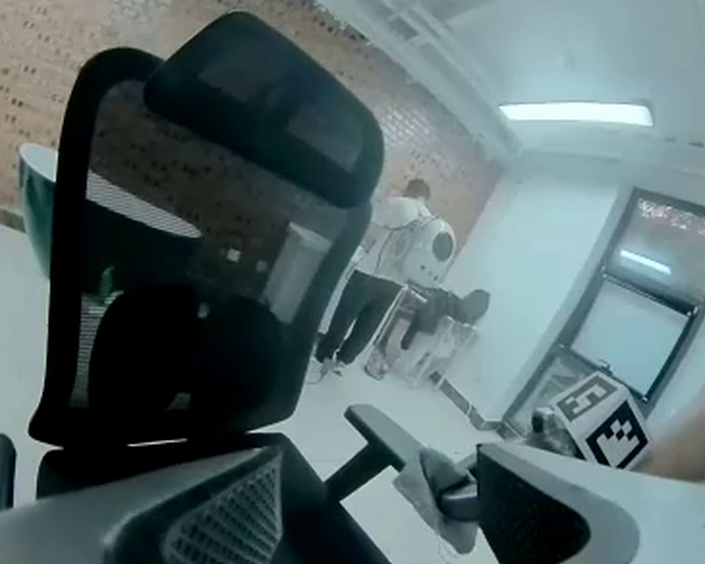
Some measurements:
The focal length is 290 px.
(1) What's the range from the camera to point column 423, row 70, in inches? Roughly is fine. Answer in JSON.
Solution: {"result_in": 92}
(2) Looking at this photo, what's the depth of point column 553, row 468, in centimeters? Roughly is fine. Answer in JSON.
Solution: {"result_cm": 7}
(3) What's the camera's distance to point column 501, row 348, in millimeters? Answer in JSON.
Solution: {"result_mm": 2448}
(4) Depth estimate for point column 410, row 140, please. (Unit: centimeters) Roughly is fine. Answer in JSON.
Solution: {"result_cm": 262}
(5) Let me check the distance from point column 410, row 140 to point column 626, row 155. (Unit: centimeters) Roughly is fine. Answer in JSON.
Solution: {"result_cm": 206}
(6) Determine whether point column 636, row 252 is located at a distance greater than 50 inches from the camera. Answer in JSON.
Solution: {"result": true}
